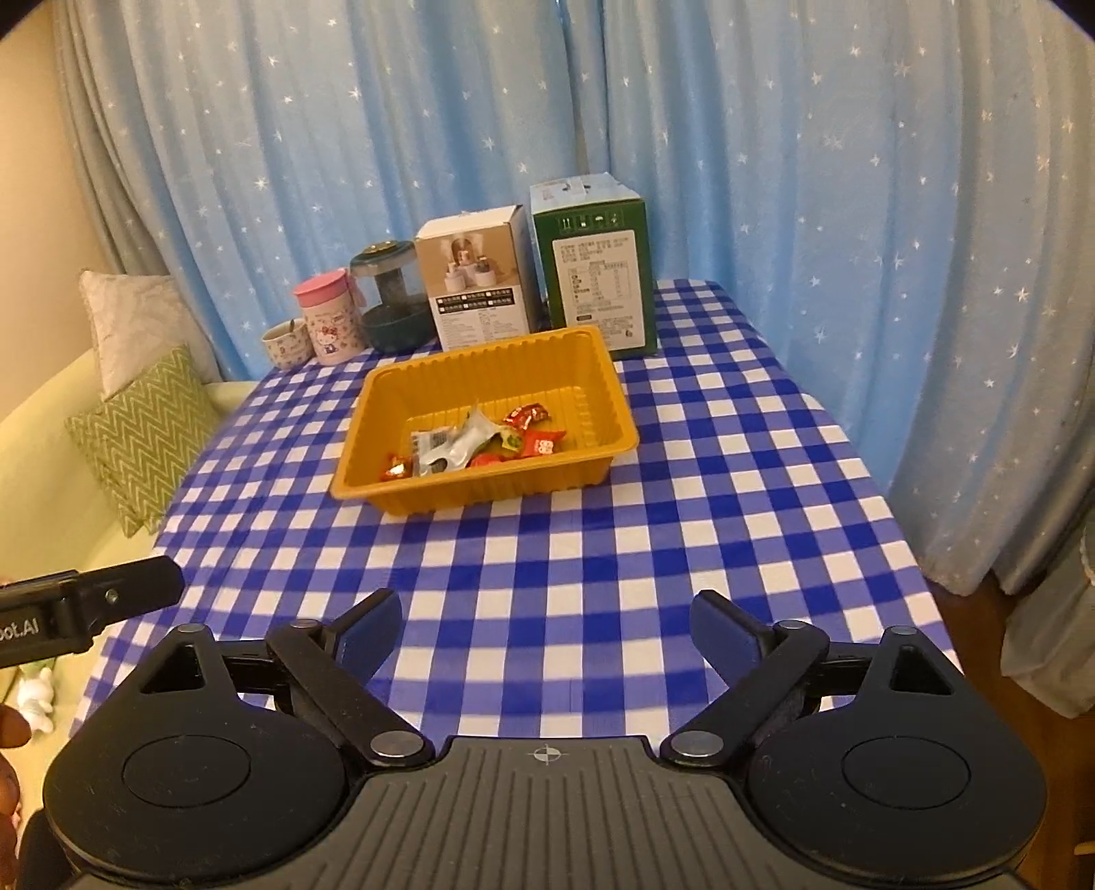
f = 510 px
Input: How long is the orange tray, measured along its longest visible side? Round it. Reply in plain English.
Output: Looks like 27 centimetres.
Input: Need depth of the orange tray from the camera. Round it. Reply in plain English.
Output: Approximately 58 centimetres.
Input: Measure the straight-line distance from the orange tray at column 564, row 369 to the green carton at column 590, row 239. Round it. Reply in plain English.
Output: Close to 15 centimetres.
